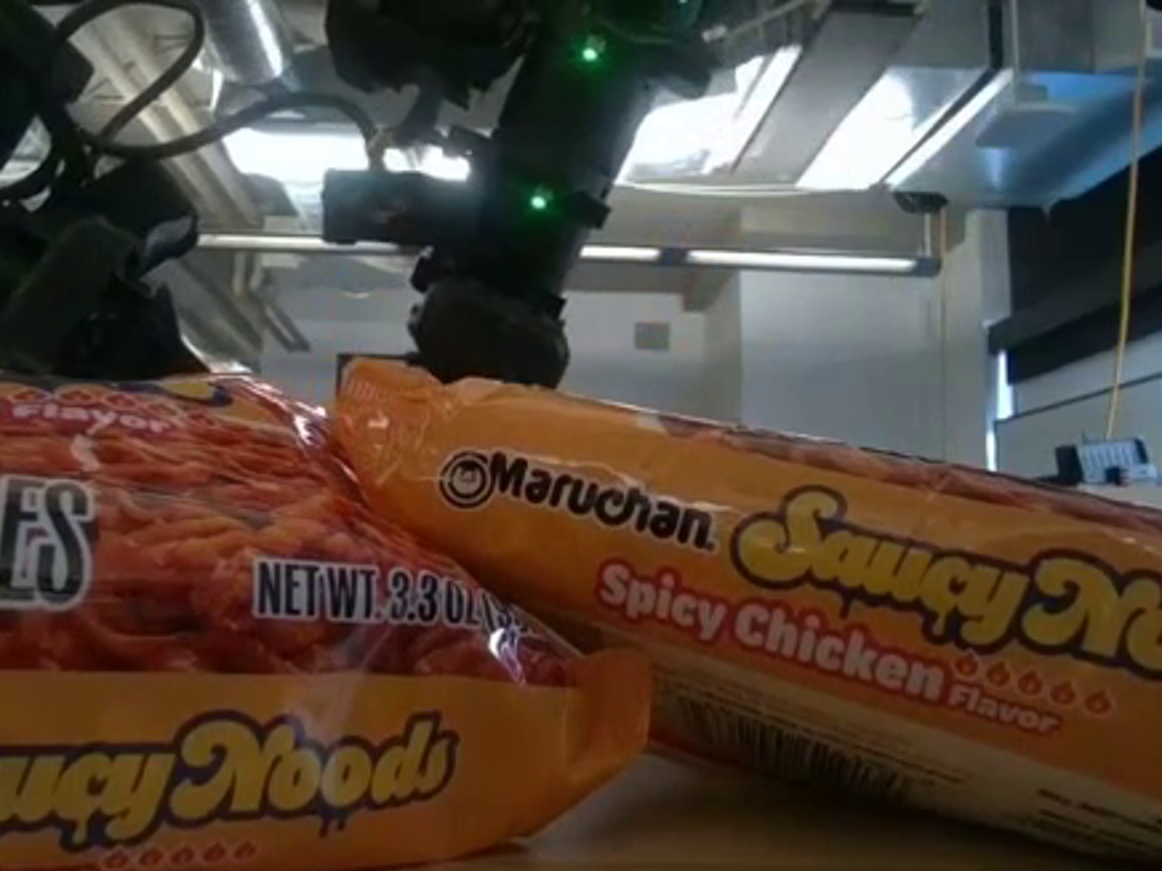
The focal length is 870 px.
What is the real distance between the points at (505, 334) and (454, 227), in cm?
7.5
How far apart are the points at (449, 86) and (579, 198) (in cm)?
7.1
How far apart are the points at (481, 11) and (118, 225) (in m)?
0.161
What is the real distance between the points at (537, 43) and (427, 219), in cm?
8.2
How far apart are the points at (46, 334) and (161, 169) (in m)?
0.123
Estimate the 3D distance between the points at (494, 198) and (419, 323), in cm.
8.6
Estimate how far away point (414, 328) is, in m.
0.301
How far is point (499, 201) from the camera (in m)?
0.354
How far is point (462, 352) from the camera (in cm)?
30.3
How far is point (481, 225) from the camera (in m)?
0.358
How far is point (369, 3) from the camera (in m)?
0.344
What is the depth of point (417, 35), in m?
0.346
